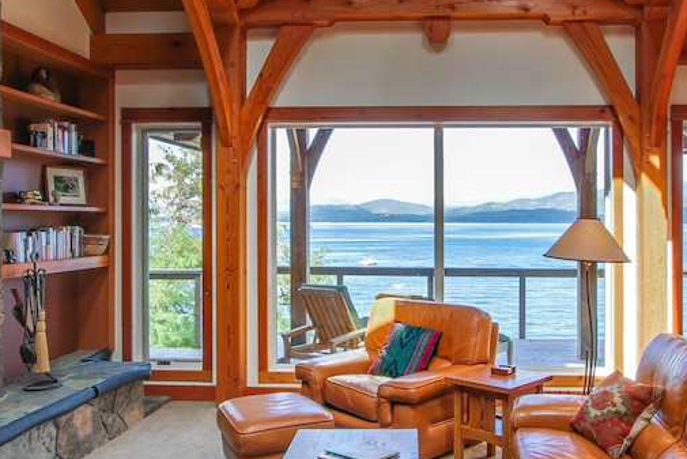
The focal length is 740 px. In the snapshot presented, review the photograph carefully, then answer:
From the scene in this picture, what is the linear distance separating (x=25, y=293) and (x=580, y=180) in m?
4.39

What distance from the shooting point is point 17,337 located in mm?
4940

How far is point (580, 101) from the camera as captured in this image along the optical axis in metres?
5.81

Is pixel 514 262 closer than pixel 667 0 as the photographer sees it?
No

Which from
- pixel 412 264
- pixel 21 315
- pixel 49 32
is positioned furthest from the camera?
pixel 412 264

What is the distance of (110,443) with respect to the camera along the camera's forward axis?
15.1 ft

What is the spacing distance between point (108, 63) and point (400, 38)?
90.6 inches

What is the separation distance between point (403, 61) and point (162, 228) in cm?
235

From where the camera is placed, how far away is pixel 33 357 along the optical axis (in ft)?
14.1

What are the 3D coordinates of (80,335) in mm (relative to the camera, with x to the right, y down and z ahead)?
(-2156, 871, 5867)

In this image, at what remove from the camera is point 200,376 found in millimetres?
5876

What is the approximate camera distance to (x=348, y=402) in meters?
4.45

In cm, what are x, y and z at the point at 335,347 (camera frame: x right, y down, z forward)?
(-7, 91, 559)

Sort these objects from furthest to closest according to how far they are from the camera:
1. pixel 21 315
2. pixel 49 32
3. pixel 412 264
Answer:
pixel 412 264
pixel 49 32
pixel 21 315

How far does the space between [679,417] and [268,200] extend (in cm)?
351

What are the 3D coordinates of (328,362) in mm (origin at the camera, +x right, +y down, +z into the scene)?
(-107, 888, 4854)

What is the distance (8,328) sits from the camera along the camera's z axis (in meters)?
4.85

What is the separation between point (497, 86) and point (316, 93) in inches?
54.6

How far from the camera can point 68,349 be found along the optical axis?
227 inches

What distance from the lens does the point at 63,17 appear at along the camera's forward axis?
5400 millimetres

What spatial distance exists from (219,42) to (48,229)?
1.89 metres

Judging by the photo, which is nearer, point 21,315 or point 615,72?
point 21,315
